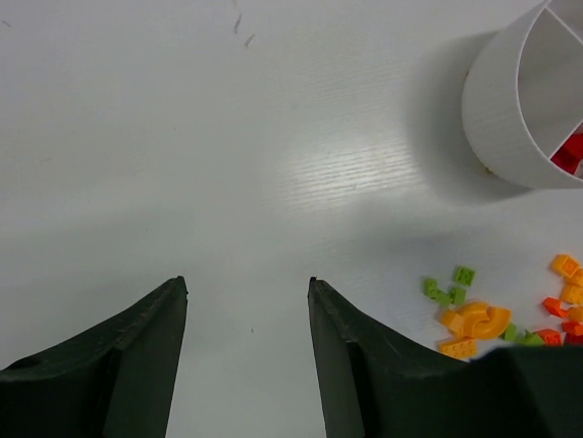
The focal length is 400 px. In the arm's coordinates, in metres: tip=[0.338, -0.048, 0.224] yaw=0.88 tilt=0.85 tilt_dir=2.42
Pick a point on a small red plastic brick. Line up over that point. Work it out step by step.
Small red plastic brick: at (550, 336)
Going straight down, the gripper lands at: (246, 253)
Gap right in the picture ≈ 0.288 m
Gap up in the picture ≈ -0.081 m
Picture right, in the arm's axes = (cos(yaw), sin(yaw)) = (cos(0.88), sin(0.88)) = (0.637, 0.771)
Picture up, in the arm's axes = (-sin(yaw), cos(yaw)) = (-0.771, 0.637)
Move = gap right × picture right + gap up × picture up = 0.288 × (0.637, 0.771) + (-0.081) × (-0.771, 0.637) = (0.246, 0.170) m
New position = tip + move = (0.338, -0.048) + (0.246, 0.170) = (0.584, 0.122) m
Length of the move = √(0.246² + 0.170²) = 0.299 m
Already lined up (within 0.02 m)? 0.299 ≥ 0.02, so no
